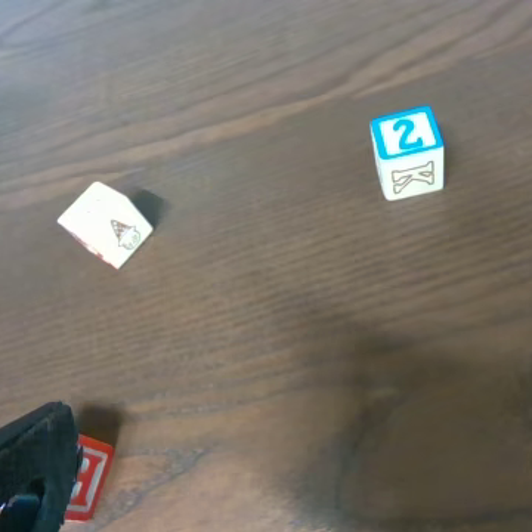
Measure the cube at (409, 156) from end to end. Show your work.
Actual size: about 4.0 cm
Opposite edges: (400, 113), (418, 193)
Size in the image = sqrt((418 - 400)^2 + (193 - 113)^2) = 82 px
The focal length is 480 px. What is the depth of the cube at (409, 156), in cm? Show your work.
Distance = focal length * actual size / size in the image = 480 * 4.0 / 82 = 23.4 cm
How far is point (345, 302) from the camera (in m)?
0.218
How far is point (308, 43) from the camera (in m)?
0.331
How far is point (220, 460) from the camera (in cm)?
19.4
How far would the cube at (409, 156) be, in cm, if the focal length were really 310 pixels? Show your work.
Distance = focal length * actual size / size in the image = 310 * 4.0 / 82 = 15.1 cm
